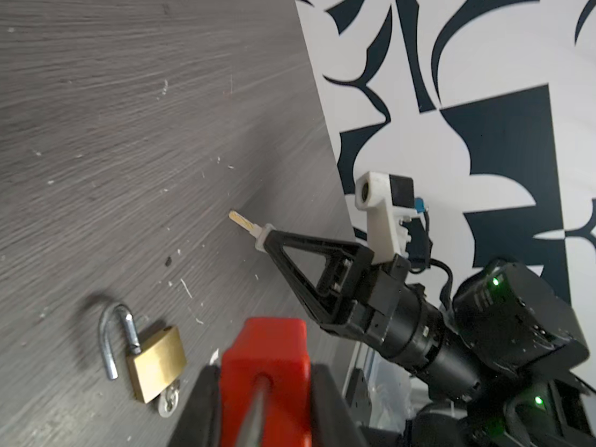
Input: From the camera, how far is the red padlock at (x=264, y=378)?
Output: That's 3.3 inches.
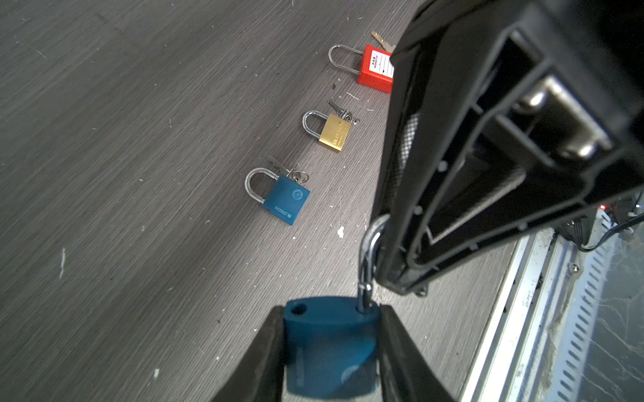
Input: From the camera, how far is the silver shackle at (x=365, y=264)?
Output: That's 3.4 inches.
